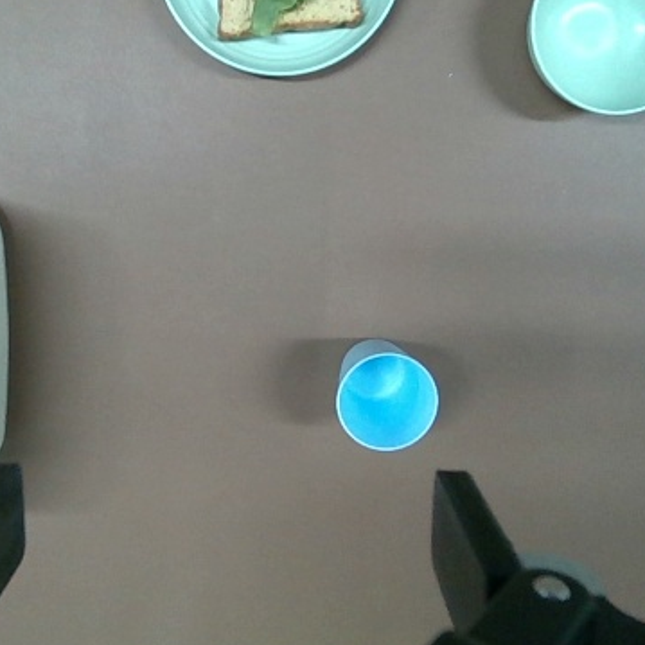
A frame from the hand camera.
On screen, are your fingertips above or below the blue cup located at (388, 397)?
below
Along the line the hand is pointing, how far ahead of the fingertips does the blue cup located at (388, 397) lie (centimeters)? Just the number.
41.8
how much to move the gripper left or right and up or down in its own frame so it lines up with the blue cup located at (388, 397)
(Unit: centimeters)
10.7 to the right, 10.4 down
